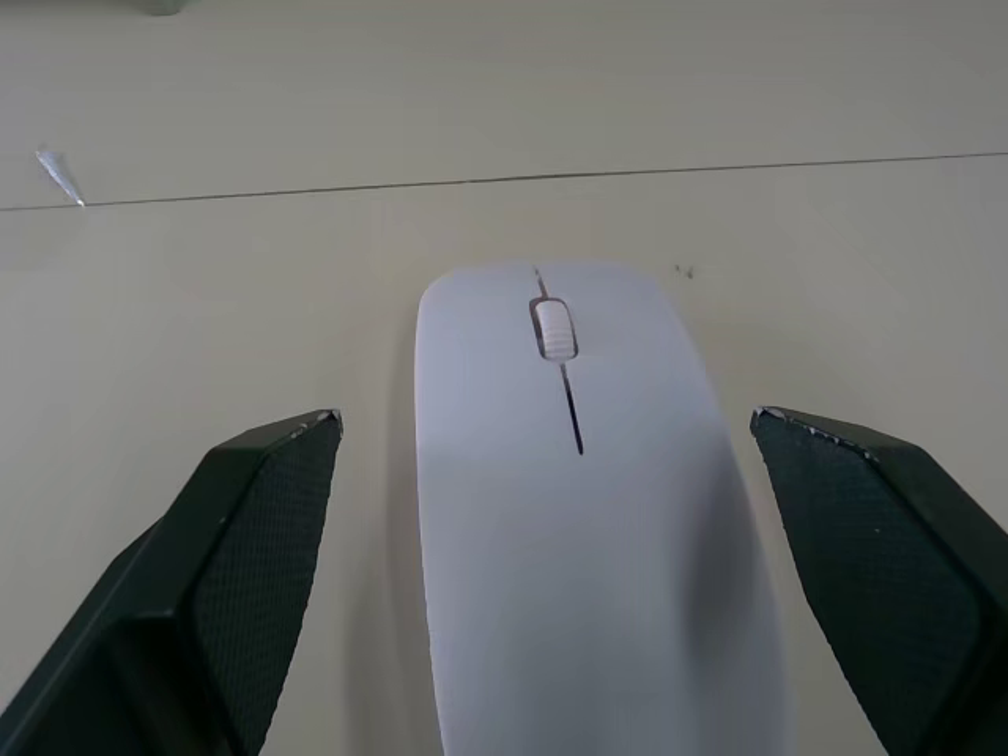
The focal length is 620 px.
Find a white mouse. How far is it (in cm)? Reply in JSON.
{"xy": [604, 618], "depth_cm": 8.9}
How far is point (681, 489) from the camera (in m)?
0.101
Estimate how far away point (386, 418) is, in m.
0.141
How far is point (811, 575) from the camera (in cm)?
8.2
